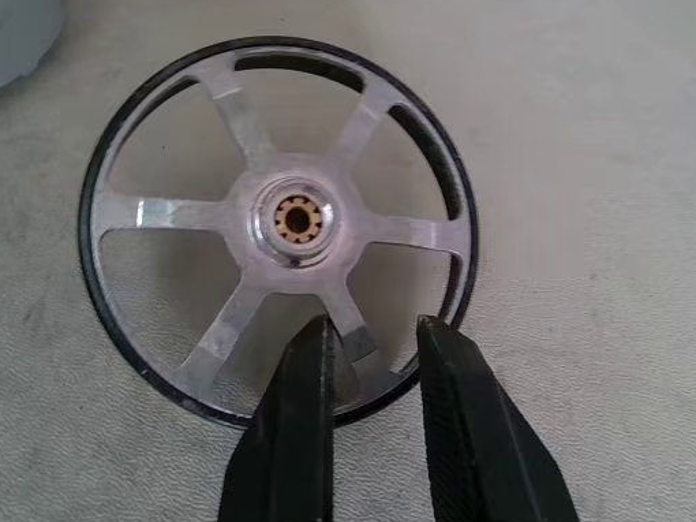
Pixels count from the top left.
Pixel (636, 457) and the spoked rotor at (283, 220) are nine centimetres apart.
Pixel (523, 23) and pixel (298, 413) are seventeen centimetres apart.
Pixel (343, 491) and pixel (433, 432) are three centimetres apart.
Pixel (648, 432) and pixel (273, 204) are ten centimetres apart.
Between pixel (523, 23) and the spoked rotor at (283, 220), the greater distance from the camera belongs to pixel (523, 23).
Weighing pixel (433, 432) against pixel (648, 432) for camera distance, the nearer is pixel (433, 432).
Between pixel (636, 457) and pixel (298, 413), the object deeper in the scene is pixel (636, 457).
